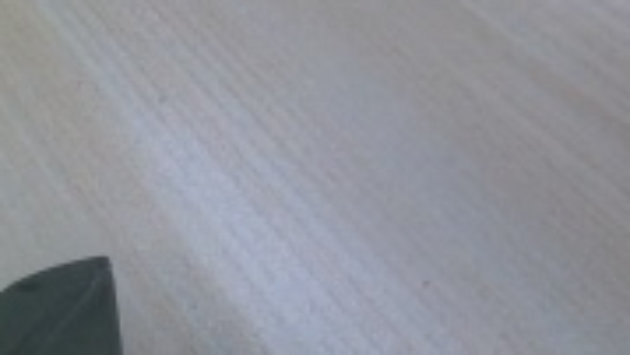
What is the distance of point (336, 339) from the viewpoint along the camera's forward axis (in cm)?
10.4

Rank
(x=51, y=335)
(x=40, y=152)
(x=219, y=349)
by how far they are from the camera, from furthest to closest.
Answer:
(x=40, y=152) > (x=219, y=349) > (x=51, y=335)

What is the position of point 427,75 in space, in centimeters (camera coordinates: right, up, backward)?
(1.9, 1.7, -12.9)

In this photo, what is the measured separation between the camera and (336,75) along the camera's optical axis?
131 mm

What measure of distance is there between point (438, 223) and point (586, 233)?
0.86 inches

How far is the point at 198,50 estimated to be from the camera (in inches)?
5.36

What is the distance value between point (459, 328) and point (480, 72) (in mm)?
47

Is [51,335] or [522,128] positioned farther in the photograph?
[522,128]

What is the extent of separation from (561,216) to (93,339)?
0.069 meters

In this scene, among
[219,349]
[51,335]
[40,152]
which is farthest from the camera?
[40,152]

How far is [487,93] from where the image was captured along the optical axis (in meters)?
0.126

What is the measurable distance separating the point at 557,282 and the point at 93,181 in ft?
0.237

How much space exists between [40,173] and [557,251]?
81mm

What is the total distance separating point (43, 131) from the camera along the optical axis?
0.129 meters

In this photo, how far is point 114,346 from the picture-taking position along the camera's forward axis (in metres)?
0.089

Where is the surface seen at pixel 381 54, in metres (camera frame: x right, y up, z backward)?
(0.012, 0.021, -0.132)

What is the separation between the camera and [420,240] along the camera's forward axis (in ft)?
0.367

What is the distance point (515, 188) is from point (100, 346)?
0.213 feet

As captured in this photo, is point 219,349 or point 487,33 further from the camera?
point 487,33

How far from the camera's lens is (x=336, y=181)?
0.119 meters

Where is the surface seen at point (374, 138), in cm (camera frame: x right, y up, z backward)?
(1.0, 0.6, -12.3)

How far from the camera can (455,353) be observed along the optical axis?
10.2 cm
